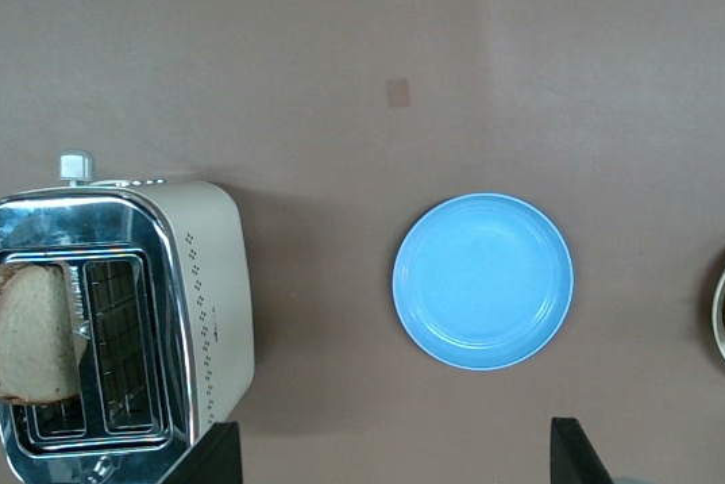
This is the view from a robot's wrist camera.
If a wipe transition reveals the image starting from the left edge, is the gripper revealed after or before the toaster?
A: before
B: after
B: after
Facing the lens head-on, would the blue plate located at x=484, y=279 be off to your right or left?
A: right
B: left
B: left
